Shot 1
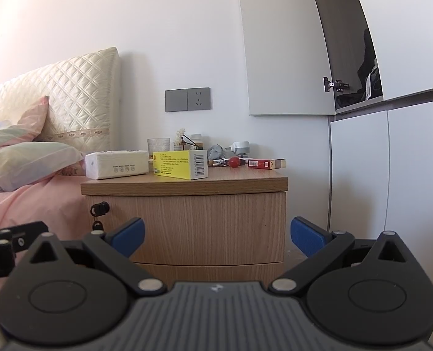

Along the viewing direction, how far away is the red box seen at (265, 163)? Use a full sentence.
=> The depth at the red box seen at (265, 163) is 0.521 m.
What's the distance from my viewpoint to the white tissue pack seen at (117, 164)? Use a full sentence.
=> The distance between the lens and the white tissue pack seen at (117, 164) is 0.470 m.
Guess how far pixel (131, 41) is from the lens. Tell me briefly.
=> Pixel (131, 41) has a depth from the camera of 0.789 m.
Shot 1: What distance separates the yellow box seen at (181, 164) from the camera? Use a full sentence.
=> The yellow box seen at (181, 164) appears at a camera distance of 0.421 m.
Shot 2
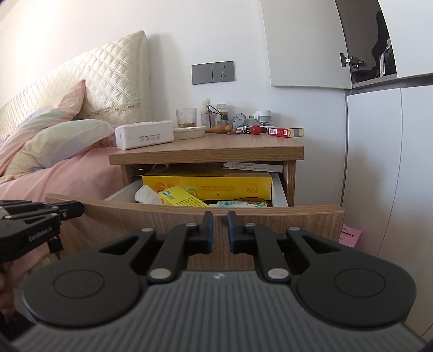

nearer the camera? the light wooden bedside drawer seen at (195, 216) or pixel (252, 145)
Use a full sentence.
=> From the camera's viewpoint, the closer of the light wooden bedside drawer seen at (195, 216) and pixel (252, 145) is the light wooden bedside drawer seen at (195, 216).
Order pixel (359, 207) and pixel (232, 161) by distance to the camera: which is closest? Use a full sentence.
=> Between pixel (359, 207) and pixel (232, 161), the one closer to the camera is pixel (232, 161).
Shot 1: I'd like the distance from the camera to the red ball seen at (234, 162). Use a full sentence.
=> The red ball seen at (234, 162) lies at roughly 0.617 m from the camera.
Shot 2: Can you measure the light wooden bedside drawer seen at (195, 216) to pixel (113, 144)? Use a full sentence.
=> As the crow flies, the light wooden bedside drawer seen at (195, 216) to pixel (113, 144) is 0.587 m.
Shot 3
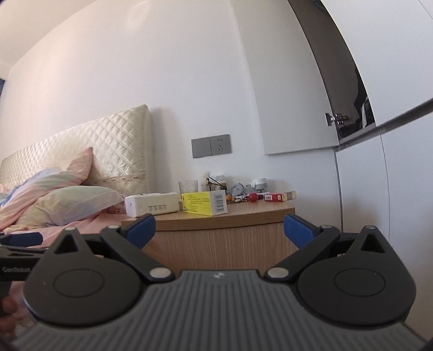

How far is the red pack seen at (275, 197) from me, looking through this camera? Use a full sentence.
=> The red pack seen at (275, 197) appears at a camera distance of 0.528 m.
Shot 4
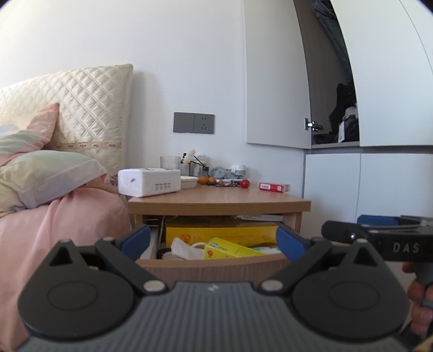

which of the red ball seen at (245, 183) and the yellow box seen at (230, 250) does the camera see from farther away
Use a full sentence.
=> Comparing the yellow box seen at (230, 250) and the red ball seen at (245, 183), the more distant object is the red ball.
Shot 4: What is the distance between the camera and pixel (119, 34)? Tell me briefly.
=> Along the camera's viewing axis, pixel (119, 34) is 0.686 m out.
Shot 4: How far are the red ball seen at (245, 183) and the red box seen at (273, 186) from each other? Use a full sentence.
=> Going straight from the red ball seen at (245, 183) to the red box seen at (273, 186) covers 0.102 m.
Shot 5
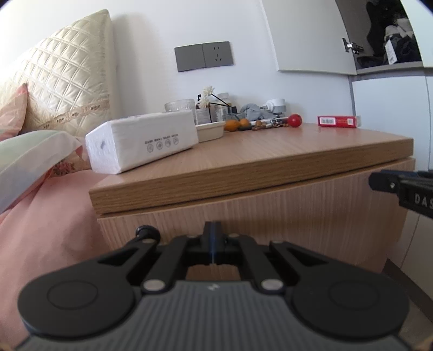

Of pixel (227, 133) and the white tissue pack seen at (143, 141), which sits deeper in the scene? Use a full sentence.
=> Ranking pixel (227, 133) and the white tissue pack seen at (143, 141) by depth, the farther comes out as pixel (227, 133).
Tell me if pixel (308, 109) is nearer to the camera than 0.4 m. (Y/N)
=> N
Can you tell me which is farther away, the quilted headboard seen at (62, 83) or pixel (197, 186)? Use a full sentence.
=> Between the quilted headboard seen at (62, 83) and pixel (197, 186), the object deeper in the scene is the quilted headboard seen at (62, 83).
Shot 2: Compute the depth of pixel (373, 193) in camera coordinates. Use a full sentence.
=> Relative to the camera, pixel (373, 193) sits at a depth of 0.522 m.
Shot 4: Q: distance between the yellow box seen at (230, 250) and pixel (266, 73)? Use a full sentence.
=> The segment joining the yellow box seen at (230, 250) and pixel (266, 73) has a length of 0.827 m.
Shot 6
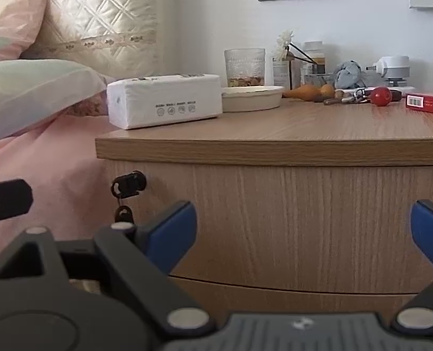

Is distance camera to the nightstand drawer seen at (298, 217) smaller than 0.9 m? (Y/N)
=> Y
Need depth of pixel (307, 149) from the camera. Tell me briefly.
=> Measured from the camera, pixel (307, 149) is 0.347 m away.
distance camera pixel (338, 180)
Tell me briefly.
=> The camera is separated from pixel (338, 180) by 0.352 m.
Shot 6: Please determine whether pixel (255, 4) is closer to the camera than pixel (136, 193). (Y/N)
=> N
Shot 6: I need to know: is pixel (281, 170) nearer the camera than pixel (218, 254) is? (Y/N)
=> Y
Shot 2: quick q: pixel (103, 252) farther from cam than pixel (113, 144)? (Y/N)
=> N
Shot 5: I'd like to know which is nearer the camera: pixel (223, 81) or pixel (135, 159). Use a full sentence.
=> The nearer to the camera, of pixel (223, 81) and pixel (135, 159), is pixel (135, 159).
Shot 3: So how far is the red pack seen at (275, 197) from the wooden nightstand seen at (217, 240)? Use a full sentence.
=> The vector from the red pack seen at (275, 197) to the wooden nightstand seen at (217, 240) has a length of 0.214 m.
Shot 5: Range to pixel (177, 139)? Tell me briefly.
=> The range from the camera to pixel (177, 139) is 0.256 m.
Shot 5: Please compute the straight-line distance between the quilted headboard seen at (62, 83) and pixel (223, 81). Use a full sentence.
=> A straight line from the quilted headboard seen at (62, 83) to pixel (223, 81) would be 0.472 m long.
